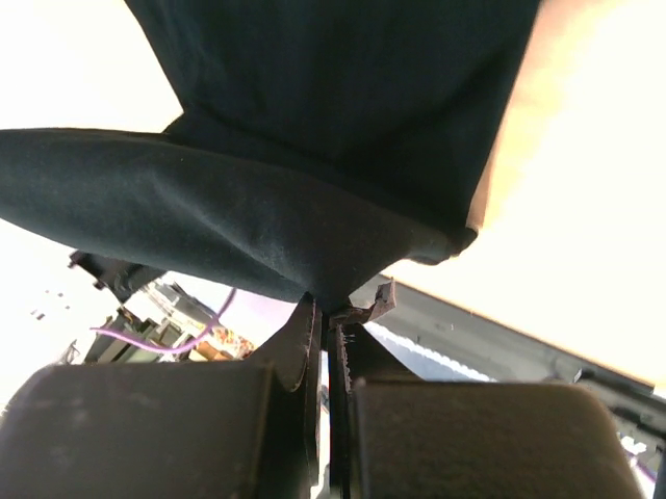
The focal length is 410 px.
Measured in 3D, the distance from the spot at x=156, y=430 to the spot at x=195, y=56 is 31.5cm.
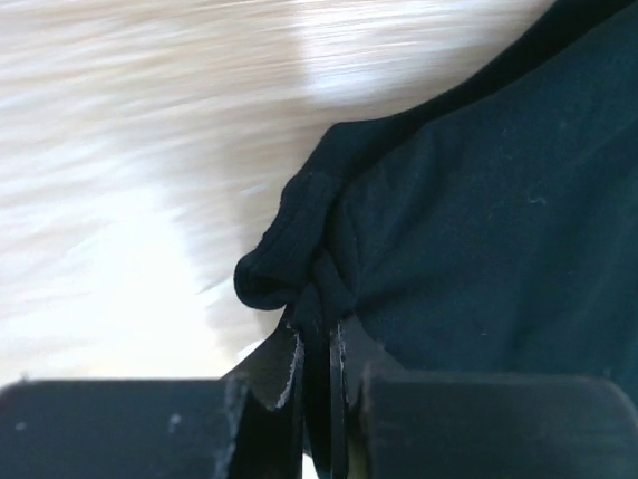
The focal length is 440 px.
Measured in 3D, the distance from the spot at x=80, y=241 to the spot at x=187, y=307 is 5.7cm.
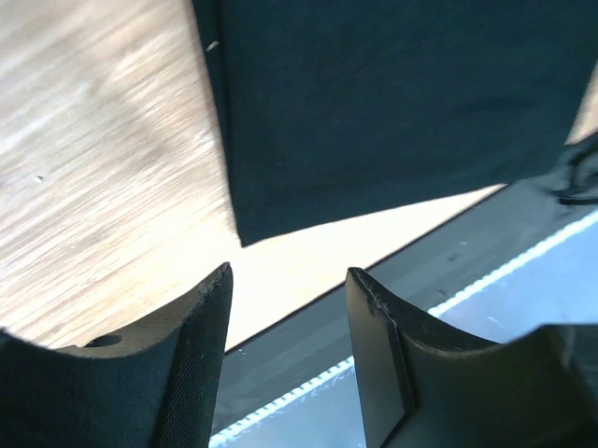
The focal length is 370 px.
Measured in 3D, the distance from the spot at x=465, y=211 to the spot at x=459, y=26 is 15.4cm.
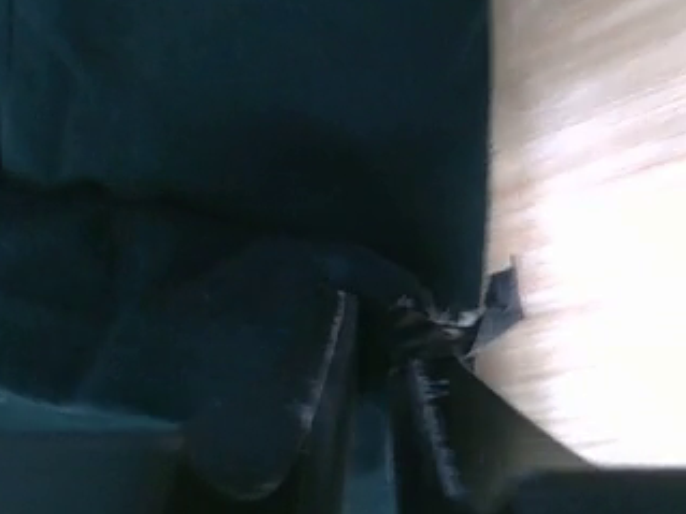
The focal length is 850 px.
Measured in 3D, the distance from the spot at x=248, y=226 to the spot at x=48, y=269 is 6.1cm.
